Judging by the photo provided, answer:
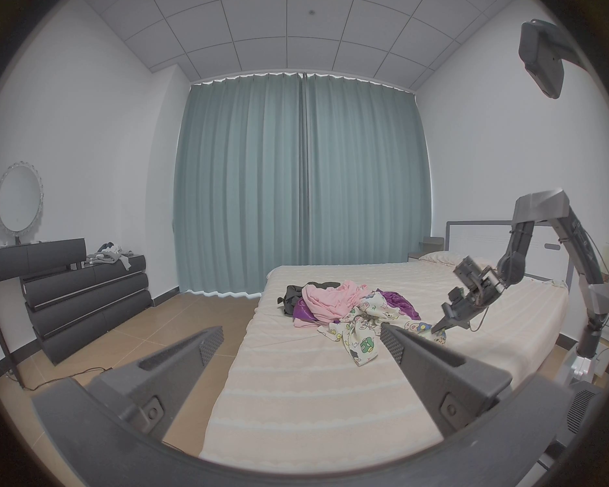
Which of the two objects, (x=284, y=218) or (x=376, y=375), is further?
(x=284, y=218)

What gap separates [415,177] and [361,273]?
5.377ft

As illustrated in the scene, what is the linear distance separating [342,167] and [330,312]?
1.71 metres

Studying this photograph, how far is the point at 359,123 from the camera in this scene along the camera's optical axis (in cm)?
177.3

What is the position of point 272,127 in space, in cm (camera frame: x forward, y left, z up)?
(170.4, 36.4, 135.0)

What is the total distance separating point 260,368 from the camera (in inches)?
13.72

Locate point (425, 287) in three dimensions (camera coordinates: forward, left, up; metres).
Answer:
(0.836, -0.706, -0.256)

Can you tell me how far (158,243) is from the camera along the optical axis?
4.783 feet

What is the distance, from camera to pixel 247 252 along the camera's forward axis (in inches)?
71.66

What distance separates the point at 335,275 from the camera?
4.018 ft

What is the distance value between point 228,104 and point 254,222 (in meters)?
1.59

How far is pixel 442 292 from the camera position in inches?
29.04

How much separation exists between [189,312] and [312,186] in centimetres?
180.6

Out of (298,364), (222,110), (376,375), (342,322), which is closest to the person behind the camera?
(376,375)

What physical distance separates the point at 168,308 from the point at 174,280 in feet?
1.49

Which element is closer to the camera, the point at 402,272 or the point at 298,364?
the point at 298,364

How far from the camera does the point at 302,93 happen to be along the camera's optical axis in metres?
1.69

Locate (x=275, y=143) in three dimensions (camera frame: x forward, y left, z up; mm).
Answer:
(1727, 320, 1142)

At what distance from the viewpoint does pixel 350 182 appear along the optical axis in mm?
1821

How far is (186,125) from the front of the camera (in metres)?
1.61

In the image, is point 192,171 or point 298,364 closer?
point 298,364

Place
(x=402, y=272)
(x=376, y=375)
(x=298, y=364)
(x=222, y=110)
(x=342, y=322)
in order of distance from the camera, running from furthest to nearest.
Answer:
(x=222, y=110)
(x=402, y=272)
(x=342, y=322)
(x=298, y=364)
(x=376, y=375)

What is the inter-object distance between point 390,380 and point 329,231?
162.2 cm
